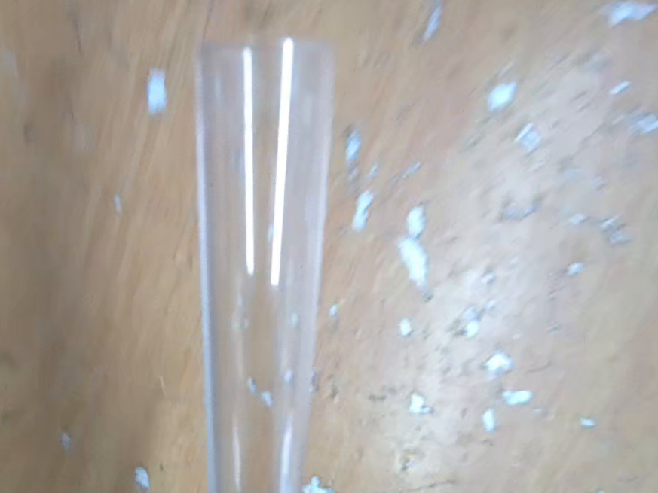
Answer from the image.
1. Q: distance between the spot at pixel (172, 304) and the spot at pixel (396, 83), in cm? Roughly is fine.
8 cm
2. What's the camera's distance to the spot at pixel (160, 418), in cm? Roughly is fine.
14 cm
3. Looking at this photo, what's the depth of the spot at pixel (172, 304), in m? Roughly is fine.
0.14 m
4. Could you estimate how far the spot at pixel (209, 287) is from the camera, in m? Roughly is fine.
0.13 m
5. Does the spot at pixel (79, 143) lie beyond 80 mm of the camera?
yep
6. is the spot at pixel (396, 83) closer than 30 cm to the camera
yep
